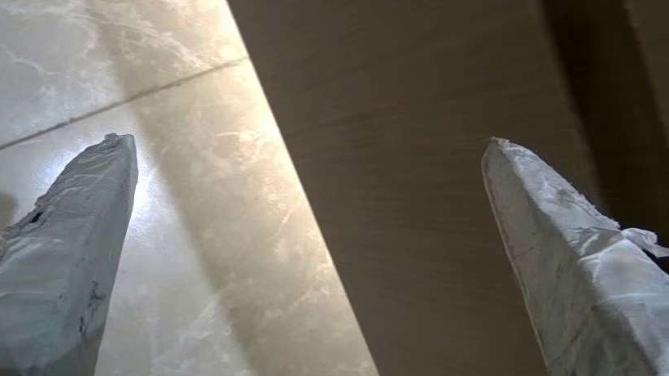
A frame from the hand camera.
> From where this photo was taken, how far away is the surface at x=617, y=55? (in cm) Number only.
20.2
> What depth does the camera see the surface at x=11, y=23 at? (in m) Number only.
0.513
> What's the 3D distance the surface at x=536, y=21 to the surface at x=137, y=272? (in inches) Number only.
19.5
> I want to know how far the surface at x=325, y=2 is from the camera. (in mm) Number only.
321
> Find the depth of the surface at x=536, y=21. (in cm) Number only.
22.0
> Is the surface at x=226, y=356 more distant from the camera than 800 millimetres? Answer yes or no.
No.
